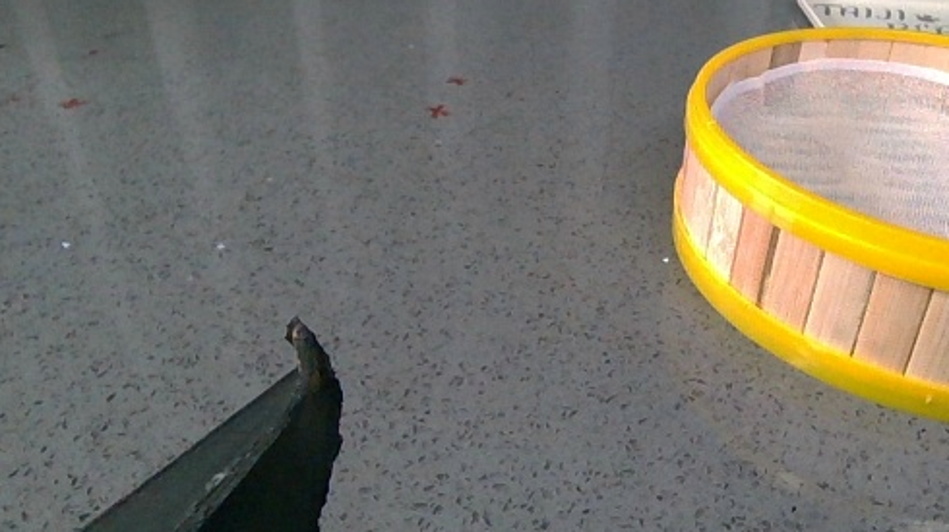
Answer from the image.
How much left-right adjustment before the fingers are lined up with the yellow-rimmed wooden steamer basket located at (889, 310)? In m, please. Answer in JSON. Count right as positive.

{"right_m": 0.091}

I want to know how far the yellow-rimmed wooden steamer basket is from the camera. In m, please. Answer in JSON.

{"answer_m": 0.256}

